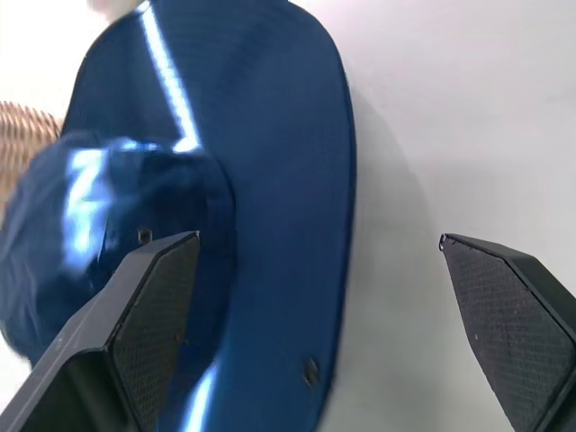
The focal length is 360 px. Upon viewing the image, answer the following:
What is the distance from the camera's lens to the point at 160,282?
2.92 inches

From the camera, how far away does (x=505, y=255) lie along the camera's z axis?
0.08 meters

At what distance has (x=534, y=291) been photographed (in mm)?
67

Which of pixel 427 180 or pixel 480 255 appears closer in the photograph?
pixel 480 255

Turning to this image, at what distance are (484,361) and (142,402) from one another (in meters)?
0.08

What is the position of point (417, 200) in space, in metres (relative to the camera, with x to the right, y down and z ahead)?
(0.064, -0.009, 0.176)

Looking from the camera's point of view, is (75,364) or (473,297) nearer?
(75,364)

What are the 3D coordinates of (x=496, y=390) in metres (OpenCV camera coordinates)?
(0.047, 0.039, 0.078)

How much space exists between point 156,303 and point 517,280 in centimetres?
7.3

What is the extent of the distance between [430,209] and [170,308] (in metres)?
0.13

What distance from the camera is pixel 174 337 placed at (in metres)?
0.08

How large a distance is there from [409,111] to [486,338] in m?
0.14

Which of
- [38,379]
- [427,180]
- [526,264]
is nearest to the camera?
[38,379]

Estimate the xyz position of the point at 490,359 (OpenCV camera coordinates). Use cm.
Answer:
(4.6, 3.3, 8.0)

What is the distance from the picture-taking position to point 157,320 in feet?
0.24

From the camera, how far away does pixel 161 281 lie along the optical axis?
0.245 ft

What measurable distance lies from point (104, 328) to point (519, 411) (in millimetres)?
80

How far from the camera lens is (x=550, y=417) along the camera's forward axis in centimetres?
6.3

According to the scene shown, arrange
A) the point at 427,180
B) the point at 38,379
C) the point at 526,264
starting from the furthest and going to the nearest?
the point at 427,180 > the point at 526,264 > the point at 38,379

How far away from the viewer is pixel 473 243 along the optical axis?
3.44 inches

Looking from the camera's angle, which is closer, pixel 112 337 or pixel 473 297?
pixel 112 337

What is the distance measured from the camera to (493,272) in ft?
0.26
